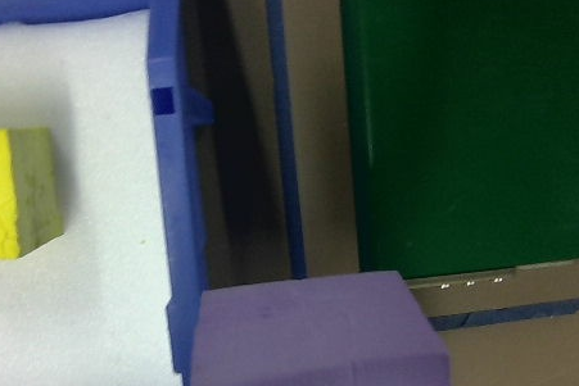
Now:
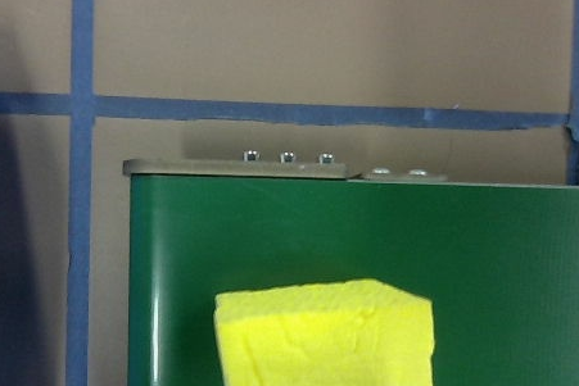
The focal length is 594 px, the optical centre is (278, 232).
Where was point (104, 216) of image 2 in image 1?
[296, 41]
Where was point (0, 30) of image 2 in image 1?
out of view
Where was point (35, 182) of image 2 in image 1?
[242, 21]
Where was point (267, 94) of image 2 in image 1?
out of view
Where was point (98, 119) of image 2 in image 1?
out of view
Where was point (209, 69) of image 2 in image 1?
out of view
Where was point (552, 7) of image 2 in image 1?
out of view
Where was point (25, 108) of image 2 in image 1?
out of view
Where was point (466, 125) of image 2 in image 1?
out of view
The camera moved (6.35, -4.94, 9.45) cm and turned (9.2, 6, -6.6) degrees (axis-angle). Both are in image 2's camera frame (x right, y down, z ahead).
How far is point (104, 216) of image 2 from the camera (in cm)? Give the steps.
In image 1: (296, 41)
Lens distortion: small
Corrected for the turn = (296, 41) rotated by (-9.2, -6, 6.6) degrees = (250, 141)
Disparity in x = 250 - 104 = 146 px
Pixels from centre = 250 - 278 = -28 px
Depth = (focal length * move right - pixels from centre * move ahead) / disparity = (594 * 6.35 - (-28) * 9.45) / 146 = (3771.9 - (-264.6)) / 146 = 4036.5 / 146 = 27.6 cm
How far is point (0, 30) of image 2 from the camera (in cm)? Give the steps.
In image 1: out of view, so can't triangulate
Depth ≈ 27.0 cm
